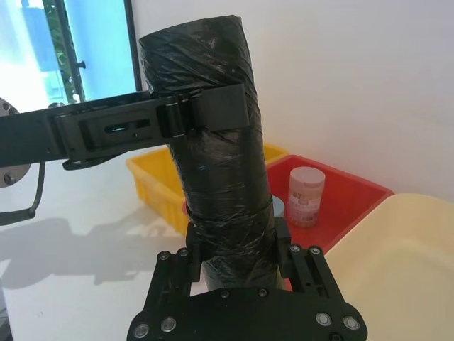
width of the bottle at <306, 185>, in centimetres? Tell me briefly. A gripper closing on the bottle at <306, 185> needs an opening of about 4.4 centimetres.
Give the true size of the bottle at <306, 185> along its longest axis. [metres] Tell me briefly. The true length of the bottle at <306, 185>, not its pixel size, is 0.086 metres.
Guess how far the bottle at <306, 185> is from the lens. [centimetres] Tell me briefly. The bottle at <306, 185> is at a depth of 37.8 centimetres.
